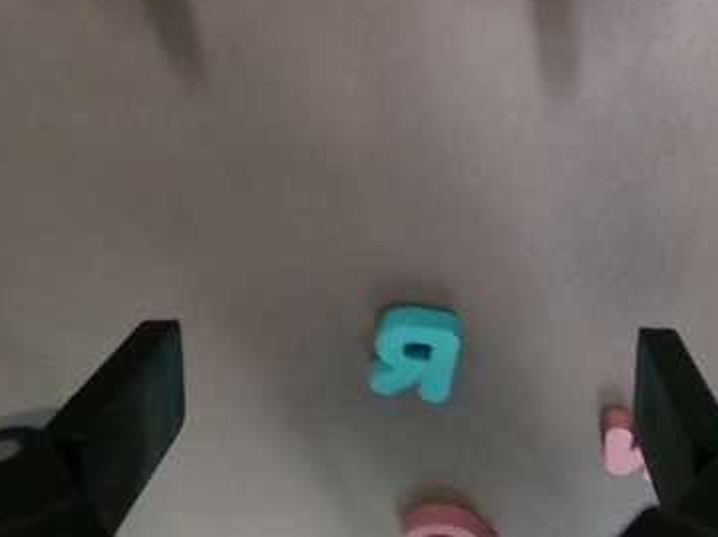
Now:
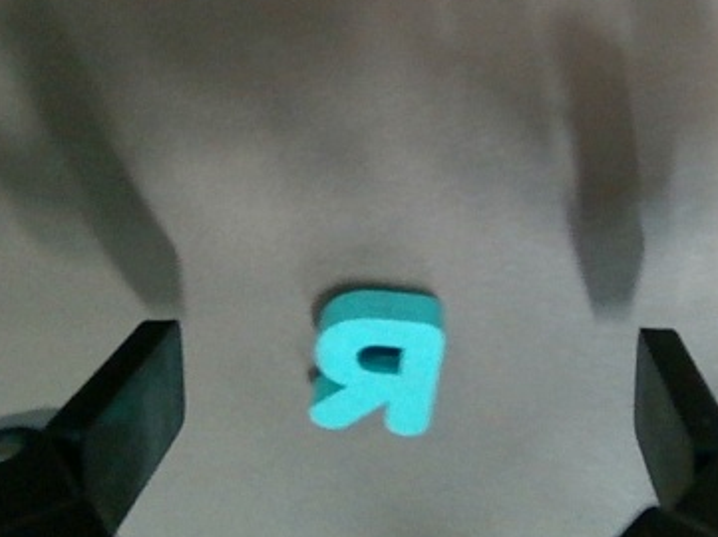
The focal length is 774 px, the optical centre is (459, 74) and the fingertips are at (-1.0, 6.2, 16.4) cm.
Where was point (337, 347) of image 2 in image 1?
[389, 342]
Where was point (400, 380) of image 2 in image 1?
[430, 366]
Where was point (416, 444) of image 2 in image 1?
[441, 407]
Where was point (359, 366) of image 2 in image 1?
[403, 355]
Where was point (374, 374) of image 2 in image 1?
[413, 361]
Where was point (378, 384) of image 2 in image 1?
[415, 367]
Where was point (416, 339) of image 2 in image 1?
[442, 340]
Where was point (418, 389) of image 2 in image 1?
[442, 371]
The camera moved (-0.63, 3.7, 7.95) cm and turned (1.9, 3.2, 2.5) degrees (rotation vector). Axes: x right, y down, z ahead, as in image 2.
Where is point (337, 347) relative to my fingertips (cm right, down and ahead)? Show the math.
Match in image 1: (389, 342)
Lens distortion: small
Without the rotation = (389, 342) rotated by (-1.9, -3.2, -2.5) degrees = (357, 377)
Parallax in y = 377 - 347 = 30 px
Pixels from centre = 377 - 74 = 303 px
Depth = (focal length · move down - pixels from centre · move ahead) / parallax = (774 · 3.7 - 303 · 7.95) / 30 = (2863.8 - 2408.85) / 30 = 454.95 / 30 = 15.2 cm
Right of the camera = (x - centre x) · depth / focal length = (337 - 459) · 15.2 / 774 = -2.4 cm
Down from the camera = (y - centre y) · depth / focal length = (347 - 74) · 15.2 / 774 = 5.4 cm
From the fingertips = (right, down, depth) - fingertips = (-2.4, 5.4, 15.2) - (-1.0, 6.2, 16.4) = (-1.4, -0.8, -1.2) cm
Would the fingertips close on that exact spot? maybe
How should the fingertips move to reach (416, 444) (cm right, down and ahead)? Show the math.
Match in image 1: (441, 407)
Lens distortion: small
Without the rotation = (441, 407) rotated by (-1.9, -3.2, -2.5) degrees = (412, 440)
Parallax in x = 412 - 416 = -4 px, too small to triangulate
Depth ≈ 17.8 cm
Right of the camera = (x - centre x) · depth / focal length = (416 - 459) · 17.8 / 774 = -1.0 cm
Down from the camera = (y - centre y) · depth / focal length = (444 - 74) · 17.8 / 774 = 8.5 cm
From the fingertips = (right, down, depth) - fingertips = (-1.0, 8.5, 17.8) - (-1.0, 6.2, 16.4) = (0.0, 2.3, 1.4) cm
Would the fingertips close on that exact spot? no
